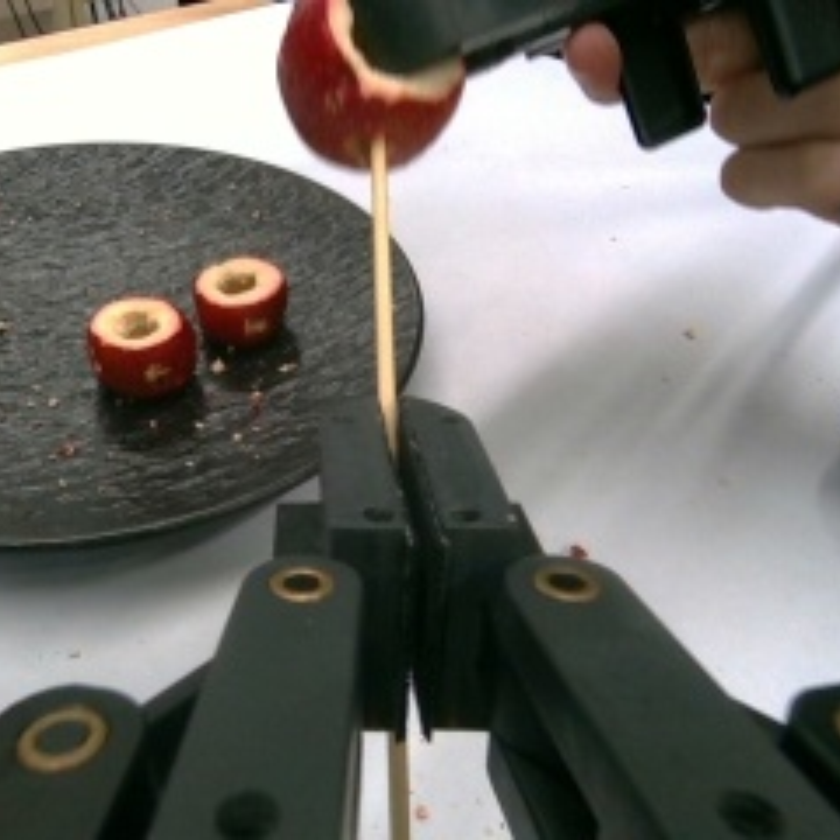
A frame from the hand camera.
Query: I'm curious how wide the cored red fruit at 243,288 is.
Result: 2.7 cm
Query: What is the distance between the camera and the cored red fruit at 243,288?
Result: 24.1 cm
